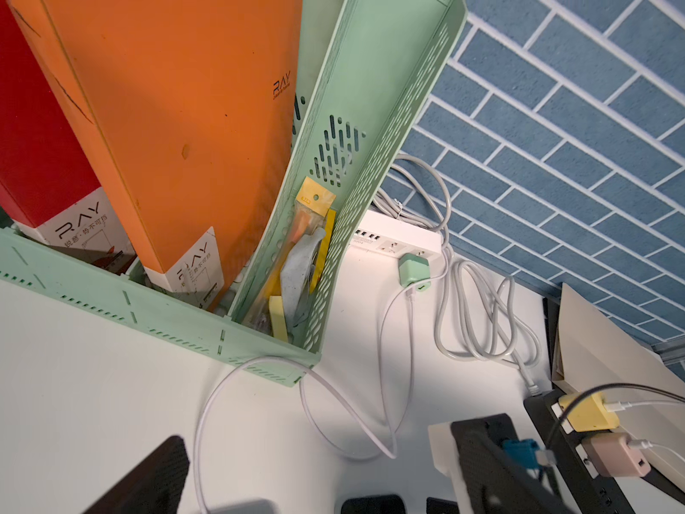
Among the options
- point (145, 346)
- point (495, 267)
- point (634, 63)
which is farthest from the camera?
point (495, 267)

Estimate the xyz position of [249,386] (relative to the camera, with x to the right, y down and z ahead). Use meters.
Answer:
(-0.095, 0.123, 0.280)

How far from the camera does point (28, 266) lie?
8.29 inches

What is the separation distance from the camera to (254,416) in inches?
10.52

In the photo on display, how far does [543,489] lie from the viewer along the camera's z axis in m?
0.069

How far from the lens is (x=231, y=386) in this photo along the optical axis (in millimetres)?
273

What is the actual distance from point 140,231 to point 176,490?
0.151 metres

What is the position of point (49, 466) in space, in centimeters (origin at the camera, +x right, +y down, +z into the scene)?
(-22.0, 14.6, 19.2)

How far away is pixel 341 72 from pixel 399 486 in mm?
416

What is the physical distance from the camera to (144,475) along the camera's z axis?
0.070 meters

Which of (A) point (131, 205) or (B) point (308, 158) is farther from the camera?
(B) point (308, 158)

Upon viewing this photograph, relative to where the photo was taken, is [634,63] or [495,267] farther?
[495,267]

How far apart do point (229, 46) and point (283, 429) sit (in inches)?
11.97

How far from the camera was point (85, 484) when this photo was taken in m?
0.195

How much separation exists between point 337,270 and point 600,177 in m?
0.432

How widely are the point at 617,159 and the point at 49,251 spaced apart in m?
0.646

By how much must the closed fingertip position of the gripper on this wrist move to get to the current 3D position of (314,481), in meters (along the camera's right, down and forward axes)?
(-0.021, 0.143, 0.168)

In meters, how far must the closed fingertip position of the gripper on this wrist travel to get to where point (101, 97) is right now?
0.170

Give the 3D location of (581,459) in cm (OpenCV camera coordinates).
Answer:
(30.0, 23.9, 36.8)

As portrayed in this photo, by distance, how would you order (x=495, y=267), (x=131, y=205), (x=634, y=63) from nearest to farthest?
(x=131, y=205) → (x=634, y=63) → (x=495, y=267)

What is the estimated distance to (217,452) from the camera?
0.789 feet

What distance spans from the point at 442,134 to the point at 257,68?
306mm

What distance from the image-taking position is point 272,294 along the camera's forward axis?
1.078ft

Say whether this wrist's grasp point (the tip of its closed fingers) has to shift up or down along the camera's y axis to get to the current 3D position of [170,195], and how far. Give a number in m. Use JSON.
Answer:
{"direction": "up", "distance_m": 0.095}

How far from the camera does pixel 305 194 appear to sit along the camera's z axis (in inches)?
16.76

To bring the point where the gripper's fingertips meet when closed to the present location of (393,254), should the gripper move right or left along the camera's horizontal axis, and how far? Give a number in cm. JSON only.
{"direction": "right", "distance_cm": 8.6}

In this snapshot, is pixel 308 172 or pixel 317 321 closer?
pixel 317 321
